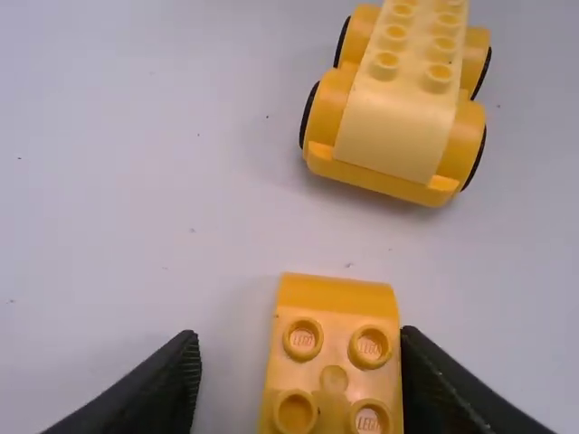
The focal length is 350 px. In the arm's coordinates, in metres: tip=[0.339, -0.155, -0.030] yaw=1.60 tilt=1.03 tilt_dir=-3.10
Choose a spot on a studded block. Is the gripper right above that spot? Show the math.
Studded block: pixel (335, 353)
Where the gripper would land: (299, 348)
Offset right in the image ≈ 0.009 m
Offset up in the image ≈ -0.004 m
Image right, in the arm's axes = (cos(yaw), sin(yaw)) = (cos(1.60), sin(1.60)) = (-0.029, 1.000)
Image up, in the arm's axes = (-sin(yaw), cos(yaw)) = (-1.000, -0.029)
Move = offset right × image right + offset up × image up = 0.009 × (-0.029, 1.000) + (-0.004) × (-1.000, -0.029) = (0.004, 0.009) m
Target = tip + move = (0.339, -0.155) + (0.004, 0.009) = (0.343, -0.146) m
Length of the move = √(0.004² + 0.009²) = 0.010 m
Lined up (within 0.02 m)? 0.010 < 0.02, so yes
